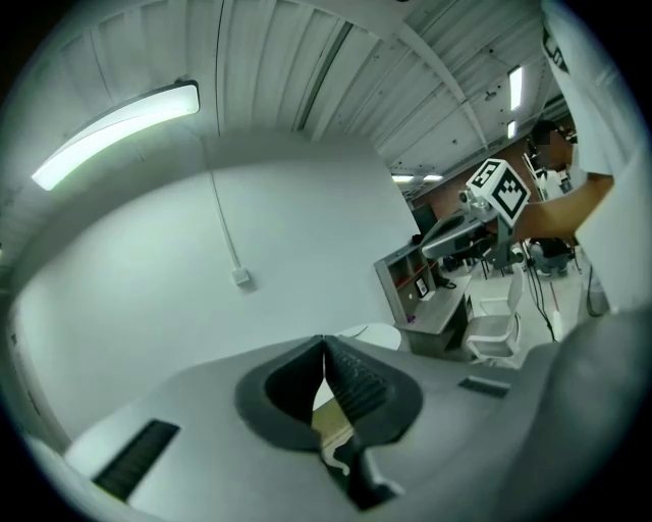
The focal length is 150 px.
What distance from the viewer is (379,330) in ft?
2.47

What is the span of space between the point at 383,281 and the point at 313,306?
0.65 meters

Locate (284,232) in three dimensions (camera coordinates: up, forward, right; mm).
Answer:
(191, 1017, -278)

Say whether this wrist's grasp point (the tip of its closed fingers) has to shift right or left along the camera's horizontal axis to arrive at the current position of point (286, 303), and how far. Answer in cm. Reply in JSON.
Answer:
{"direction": "left", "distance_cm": 25.4}

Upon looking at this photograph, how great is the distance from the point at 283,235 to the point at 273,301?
440 millimetres

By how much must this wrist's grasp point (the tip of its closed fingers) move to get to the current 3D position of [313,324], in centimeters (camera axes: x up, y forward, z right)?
(-37.5, 87.5, -9.1)

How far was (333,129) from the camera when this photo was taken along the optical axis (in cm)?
148.9

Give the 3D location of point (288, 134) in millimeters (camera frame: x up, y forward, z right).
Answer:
(1208, 1198, -349)

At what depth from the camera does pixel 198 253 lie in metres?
0.76

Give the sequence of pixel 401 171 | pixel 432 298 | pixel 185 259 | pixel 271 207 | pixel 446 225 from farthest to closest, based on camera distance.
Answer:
pixel 401 171 → pixel 432 298 → pixel 271 207 → pixel 185 259 → pixel 446 225

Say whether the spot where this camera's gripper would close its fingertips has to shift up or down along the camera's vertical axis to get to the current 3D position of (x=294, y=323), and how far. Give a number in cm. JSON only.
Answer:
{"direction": "down", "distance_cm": 35.0}

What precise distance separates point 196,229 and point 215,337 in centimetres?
66.0

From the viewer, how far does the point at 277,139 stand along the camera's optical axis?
3.718 feet

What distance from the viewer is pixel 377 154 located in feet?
5.61

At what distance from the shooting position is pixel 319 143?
1322 mm

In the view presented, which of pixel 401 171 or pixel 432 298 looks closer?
pixel 432 298

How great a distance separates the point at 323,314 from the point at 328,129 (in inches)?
75.64

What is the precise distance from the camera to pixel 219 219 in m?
0.85

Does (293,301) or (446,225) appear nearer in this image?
(446,225)

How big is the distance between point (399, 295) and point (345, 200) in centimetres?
98.3

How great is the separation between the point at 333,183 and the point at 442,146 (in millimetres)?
3268

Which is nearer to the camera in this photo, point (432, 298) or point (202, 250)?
point (202, 250)

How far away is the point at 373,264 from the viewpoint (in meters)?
1.29

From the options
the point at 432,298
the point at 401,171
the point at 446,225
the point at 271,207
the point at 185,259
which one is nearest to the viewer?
the point at 446,225

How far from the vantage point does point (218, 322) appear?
0.75m

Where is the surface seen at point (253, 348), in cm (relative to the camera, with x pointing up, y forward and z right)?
(-52.4, 80.1, -43.4)

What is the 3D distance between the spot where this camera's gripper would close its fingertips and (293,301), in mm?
904
